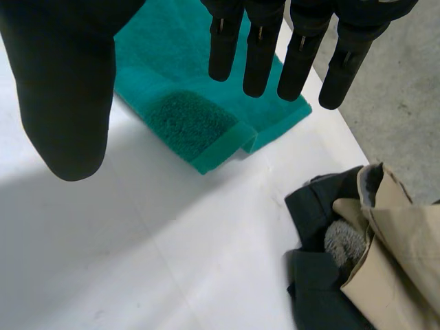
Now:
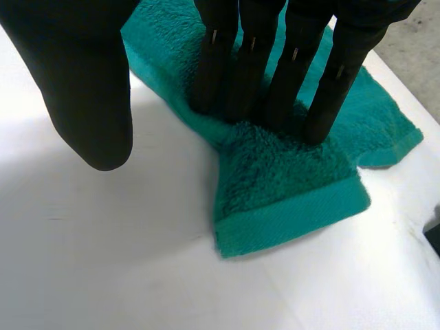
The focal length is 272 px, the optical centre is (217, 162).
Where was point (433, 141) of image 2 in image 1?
[330, 132]
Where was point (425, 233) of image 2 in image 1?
[286, 198]
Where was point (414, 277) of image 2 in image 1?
[262, 226]
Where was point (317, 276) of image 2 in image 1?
[177, 216]
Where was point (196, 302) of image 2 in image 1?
[77, 219]
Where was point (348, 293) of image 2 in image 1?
[201, 229]
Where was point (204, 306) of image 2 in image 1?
[82, 222]
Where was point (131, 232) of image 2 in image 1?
[34, 172]
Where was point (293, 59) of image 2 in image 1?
moved
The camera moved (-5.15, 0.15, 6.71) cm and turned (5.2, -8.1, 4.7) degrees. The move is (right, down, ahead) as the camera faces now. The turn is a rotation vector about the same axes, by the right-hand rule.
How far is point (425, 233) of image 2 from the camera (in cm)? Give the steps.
Same point in image 1: (286, 198)
Lens distortion: small
Without the rotation = (286, 198) rotated by (-5.2, 8.1, -4.7) degrees = (334, 218)
Parallax in x = 334 - 425 = -91 px
Pixels from centre = 334 - 217 = 117 px
Depth = (focal length × move right - pixels from centre × move ahead) / parallax = (272 × (-5.15) - 117 × 6.71) / (-91) = (-1400.8 - 785.07) / (-91) = -2185.87 / (-91) = 24.0 cm
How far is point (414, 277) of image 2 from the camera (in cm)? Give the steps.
Same point in image 1: (262, 226)
Lens distortion: small
Without the rotation = (262, 226) rotated by (-5.2, 8.1, -4.7) degrees = (311, 250)
Parallax in x = 311 - 414 = -103 px
Pixels from centre = 311 - 217 = 94 px
Depth = (focal length × move right - pixels from centre × move ahead) / parallax = (272 × (-5.15) - 94 × 6.71) / (-103) = (-1400.8 - 630.74) / (-103) = -2031.54 / (-103) = 19.7 cm
